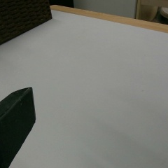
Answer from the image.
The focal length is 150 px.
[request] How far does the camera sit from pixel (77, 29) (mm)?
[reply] 458 millimeters
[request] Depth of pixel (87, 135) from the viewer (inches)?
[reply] 8.3 inches
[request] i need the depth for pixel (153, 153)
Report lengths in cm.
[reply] 18.2 centimeters
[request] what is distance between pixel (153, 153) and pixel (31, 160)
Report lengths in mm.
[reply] 152 millimeters
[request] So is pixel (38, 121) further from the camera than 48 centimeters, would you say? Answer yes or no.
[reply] No
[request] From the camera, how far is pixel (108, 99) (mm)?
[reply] 250 millimeters
